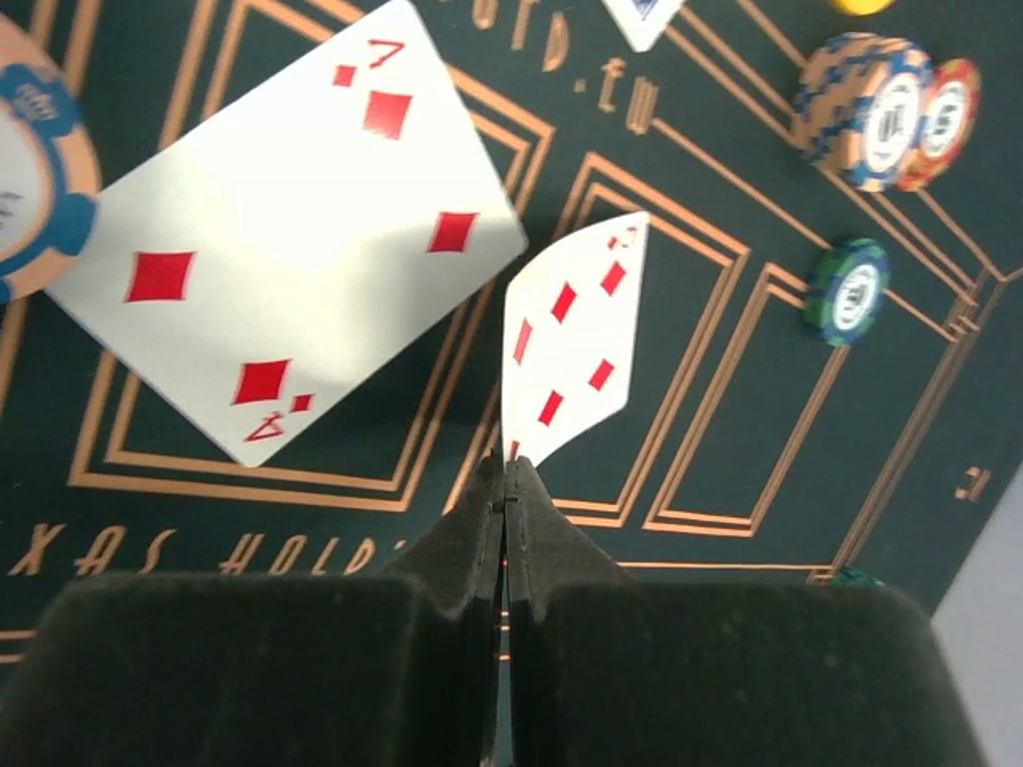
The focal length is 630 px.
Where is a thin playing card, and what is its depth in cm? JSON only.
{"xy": [573, 299], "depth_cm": 16.7}
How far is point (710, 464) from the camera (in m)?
0.25
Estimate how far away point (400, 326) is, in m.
0.15
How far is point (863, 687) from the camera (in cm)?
3.1
